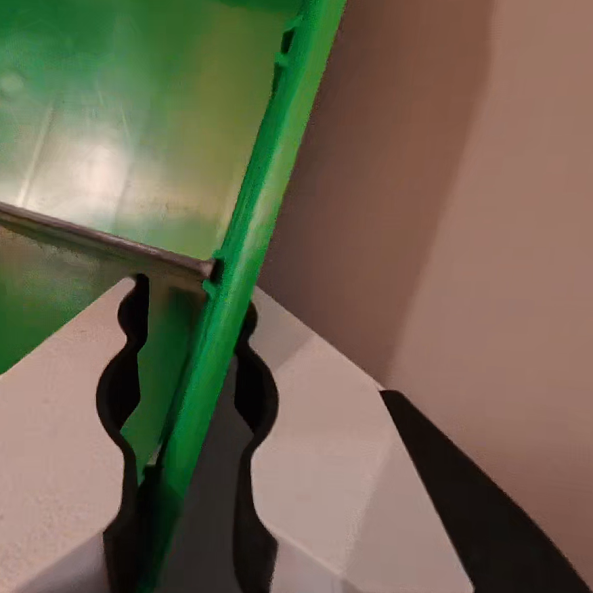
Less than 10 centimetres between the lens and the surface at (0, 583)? yep
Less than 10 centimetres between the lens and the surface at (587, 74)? nope
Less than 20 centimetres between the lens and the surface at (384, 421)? yep
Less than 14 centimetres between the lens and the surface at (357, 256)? nope
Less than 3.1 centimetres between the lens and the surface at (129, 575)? nope
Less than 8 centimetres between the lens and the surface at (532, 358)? nope
